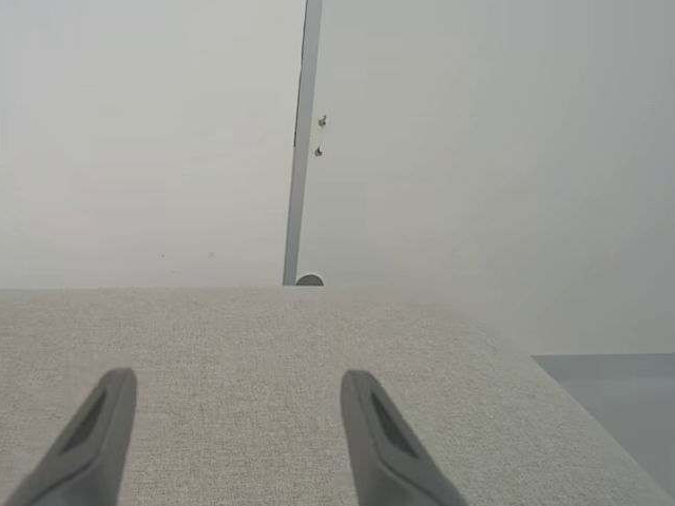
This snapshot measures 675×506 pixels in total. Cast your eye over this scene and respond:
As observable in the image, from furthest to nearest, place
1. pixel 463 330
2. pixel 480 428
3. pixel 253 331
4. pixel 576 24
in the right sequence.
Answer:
pixel 576 24, pixel 463 330, pixel 253 331, pixel 480 428

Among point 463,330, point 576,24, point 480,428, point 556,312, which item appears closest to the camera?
point 480,428

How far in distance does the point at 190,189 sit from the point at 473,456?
0.46m

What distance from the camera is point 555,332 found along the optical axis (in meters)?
0.96

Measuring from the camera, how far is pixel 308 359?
0.39 meters

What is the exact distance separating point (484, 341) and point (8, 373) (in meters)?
0.38

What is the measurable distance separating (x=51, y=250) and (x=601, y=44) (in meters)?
0.77

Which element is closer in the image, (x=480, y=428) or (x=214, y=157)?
(x=480, y=428)

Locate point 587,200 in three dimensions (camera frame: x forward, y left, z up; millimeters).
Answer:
(867, -365, 75)

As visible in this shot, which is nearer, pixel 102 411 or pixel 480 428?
pixel 102 411

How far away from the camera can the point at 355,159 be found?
739mm

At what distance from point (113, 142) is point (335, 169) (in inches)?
11.67

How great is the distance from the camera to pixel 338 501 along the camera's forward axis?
0.27 metres

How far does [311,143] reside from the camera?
0.71 metres

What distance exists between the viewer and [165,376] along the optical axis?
13.15 inches

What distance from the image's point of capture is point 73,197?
0.60 metres

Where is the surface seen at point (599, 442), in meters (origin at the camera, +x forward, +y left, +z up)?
(0.382, -0.175, -0.129)

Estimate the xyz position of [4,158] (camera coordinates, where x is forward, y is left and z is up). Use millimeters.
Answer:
(560, 387, 114)

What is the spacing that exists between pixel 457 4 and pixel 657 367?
2.819ft

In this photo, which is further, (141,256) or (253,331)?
(141,256)

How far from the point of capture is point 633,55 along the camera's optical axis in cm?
79.3

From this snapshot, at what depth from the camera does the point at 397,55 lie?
698 millimetres

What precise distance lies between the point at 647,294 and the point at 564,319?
0.476 ft
